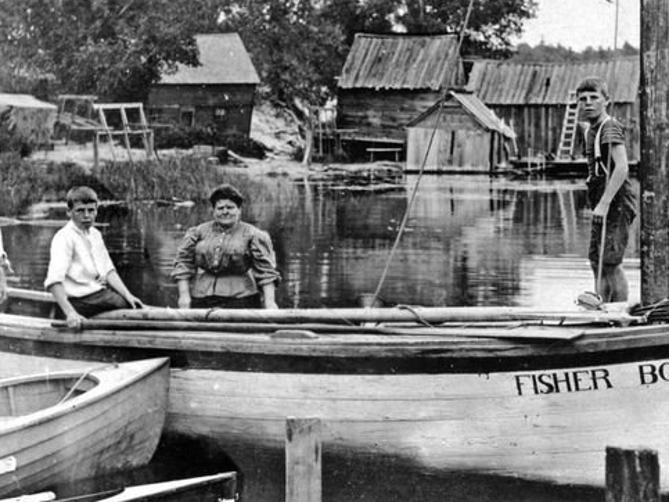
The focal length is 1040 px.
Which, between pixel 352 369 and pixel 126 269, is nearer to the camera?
pixel 352 369

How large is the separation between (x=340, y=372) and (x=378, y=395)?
10.9 inches

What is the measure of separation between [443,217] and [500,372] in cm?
1881

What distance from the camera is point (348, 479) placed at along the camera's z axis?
6646 mm

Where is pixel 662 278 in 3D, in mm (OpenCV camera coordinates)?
(2198, 181, 7006)

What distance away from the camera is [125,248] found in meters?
18.7

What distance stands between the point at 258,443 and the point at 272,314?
0.83 meters

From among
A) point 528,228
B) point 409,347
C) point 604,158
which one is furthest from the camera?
point 528,228

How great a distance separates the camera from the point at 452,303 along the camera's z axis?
14133 millimetres

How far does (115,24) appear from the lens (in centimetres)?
3315

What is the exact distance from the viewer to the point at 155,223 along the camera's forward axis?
2199 centimetres

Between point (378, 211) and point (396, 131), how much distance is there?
12.1m

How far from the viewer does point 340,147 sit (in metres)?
38.3

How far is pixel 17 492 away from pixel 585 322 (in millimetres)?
3450

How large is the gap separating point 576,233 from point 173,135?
59.3ft

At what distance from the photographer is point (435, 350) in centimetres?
616

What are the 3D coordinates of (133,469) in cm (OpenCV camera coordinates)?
(-126, 137, 654)

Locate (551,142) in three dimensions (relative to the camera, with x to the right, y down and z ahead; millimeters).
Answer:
(6955, -3480, 33380)

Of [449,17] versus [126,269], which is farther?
[449,17]

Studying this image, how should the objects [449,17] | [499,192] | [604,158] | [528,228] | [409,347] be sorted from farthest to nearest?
[449,17] > [499,192] > [528,228] > [604,158] > [409,347]

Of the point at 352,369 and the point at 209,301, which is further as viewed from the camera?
the point at 209,301

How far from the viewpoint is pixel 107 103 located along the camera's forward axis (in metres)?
34.4

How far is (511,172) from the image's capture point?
3306 centimetres
